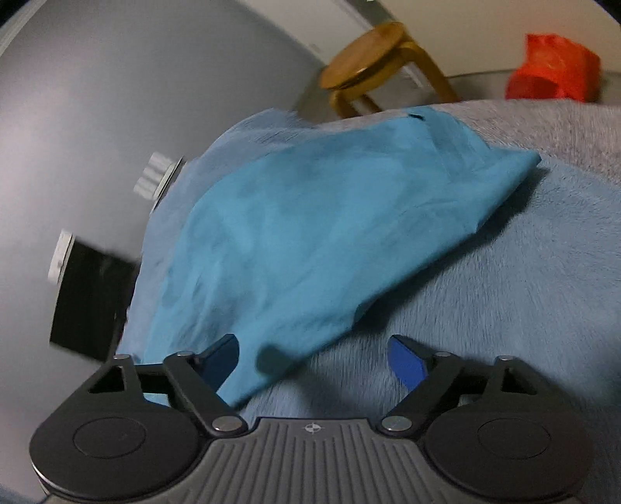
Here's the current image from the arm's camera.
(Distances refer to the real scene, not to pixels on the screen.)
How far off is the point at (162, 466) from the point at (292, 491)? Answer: About 1 inch.
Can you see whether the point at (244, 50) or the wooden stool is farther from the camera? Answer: The point at (244, 50).
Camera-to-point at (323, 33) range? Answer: About 66 inches.
